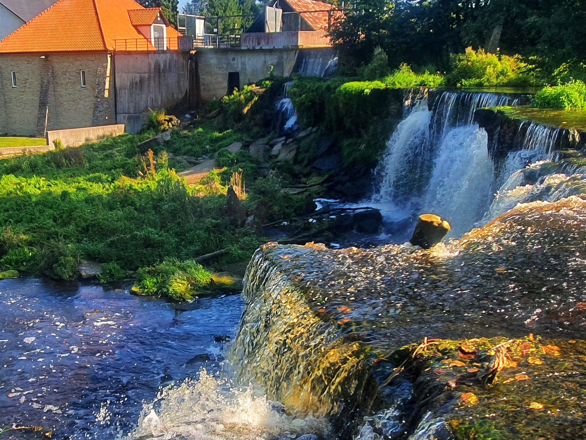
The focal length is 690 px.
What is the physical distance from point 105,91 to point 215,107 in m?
5.30

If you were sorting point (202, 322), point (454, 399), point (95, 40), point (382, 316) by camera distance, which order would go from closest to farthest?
point (454, 399) → point (382, 316) → point (202, 322) → point (95, 40)

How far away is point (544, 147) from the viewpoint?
12.4 meters

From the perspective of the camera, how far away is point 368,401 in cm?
573

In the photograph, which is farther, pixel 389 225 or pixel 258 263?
pixel 389 225

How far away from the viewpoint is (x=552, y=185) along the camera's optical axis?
33.7ft

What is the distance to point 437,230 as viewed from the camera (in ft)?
32.6

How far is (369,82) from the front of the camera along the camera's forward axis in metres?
23.0

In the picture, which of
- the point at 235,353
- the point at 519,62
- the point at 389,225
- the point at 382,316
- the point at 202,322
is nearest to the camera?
the point at 382,316

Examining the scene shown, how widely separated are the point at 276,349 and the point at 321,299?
2.33 feet

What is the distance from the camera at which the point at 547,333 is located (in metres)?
6.14

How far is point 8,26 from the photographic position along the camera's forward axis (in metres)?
44.9

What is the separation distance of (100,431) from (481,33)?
879 inches

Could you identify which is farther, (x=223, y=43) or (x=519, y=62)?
(x=223, y=43)

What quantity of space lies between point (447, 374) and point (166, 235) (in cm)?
1067

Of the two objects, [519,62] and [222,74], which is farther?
[222,74]

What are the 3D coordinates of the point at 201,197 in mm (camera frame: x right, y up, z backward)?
(-2389, 582, -17736)

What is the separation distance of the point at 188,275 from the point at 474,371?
813 cm

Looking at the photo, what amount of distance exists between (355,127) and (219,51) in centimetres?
1315

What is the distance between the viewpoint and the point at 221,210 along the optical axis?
16918 millimetres

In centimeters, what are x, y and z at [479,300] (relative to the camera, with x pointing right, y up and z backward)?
(179, -79, -699)

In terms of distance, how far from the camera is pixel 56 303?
1203 cm

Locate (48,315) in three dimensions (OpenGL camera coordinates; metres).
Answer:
(-4.16, -1.62, -11.41)
